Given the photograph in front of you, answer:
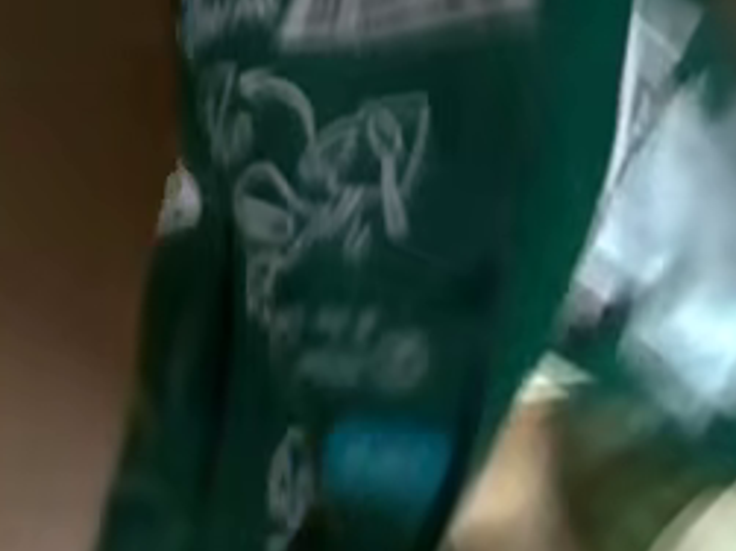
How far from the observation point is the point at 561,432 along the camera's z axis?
0.857 ft

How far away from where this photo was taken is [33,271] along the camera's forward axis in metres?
0.22

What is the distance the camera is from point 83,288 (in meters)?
0.22

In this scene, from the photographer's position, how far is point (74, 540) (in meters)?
0.23

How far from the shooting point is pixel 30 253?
216 mm

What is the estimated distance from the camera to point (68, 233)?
21.8 centimetres

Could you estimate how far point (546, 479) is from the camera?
0.861ft

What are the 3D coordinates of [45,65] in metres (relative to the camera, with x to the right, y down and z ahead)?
(-0.072, -0.047, 0.211)

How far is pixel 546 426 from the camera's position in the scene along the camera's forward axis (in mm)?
260

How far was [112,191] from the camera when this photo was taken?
0.719 feet
